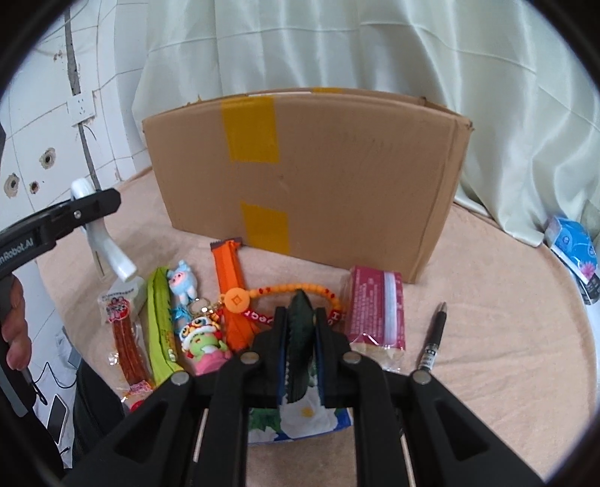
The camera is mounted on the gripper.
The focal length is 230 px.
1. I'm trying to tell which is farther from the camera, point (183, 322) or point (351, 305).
Point (183, 322).
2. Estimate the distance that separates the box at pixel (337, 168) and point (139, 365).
8.8 in.
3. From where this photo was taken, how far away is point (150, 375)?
5.3 in.
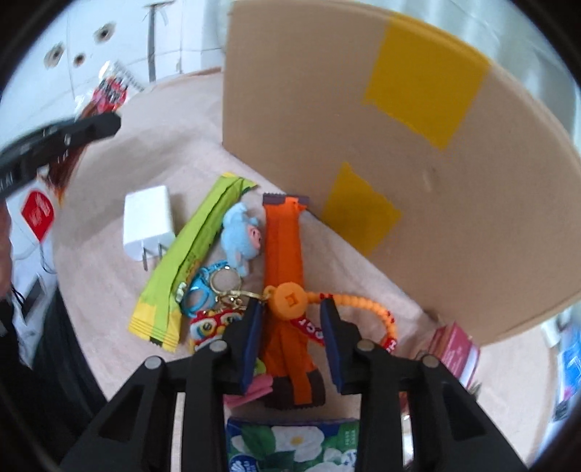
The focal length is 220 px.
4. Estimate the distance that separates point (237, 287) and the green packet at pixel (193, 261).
1.4 in.
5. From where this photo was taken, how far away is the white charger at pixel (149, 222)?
5.3 in.
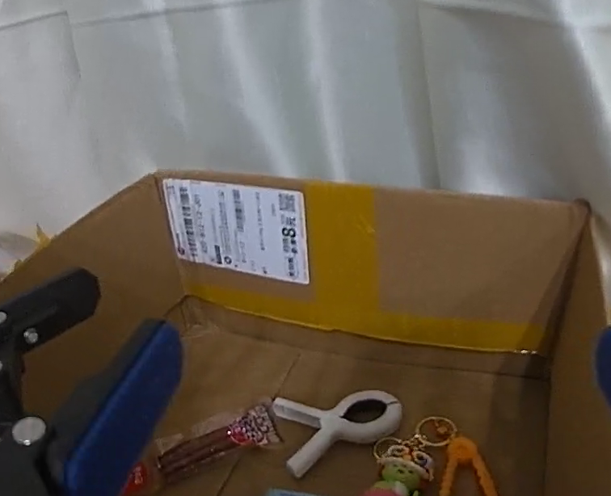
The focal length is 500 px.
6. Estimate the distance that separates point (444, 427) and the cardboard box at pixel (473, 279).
4.5 in.
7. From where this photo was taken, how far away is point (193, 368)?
16.7 in.
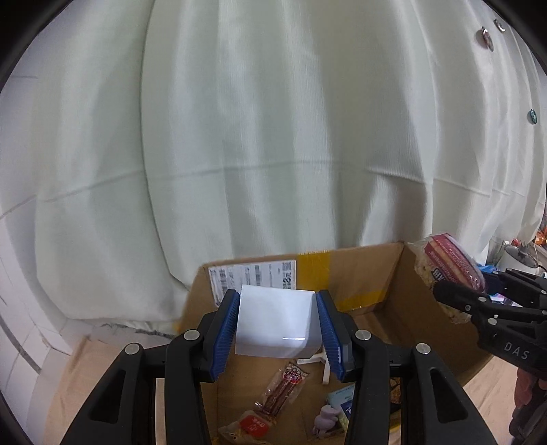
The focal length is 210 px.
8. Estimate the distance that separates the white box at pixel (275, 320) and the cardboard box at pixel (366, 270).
10.7 in.
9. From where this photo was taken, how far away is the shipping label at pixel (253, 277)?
11.9 in.
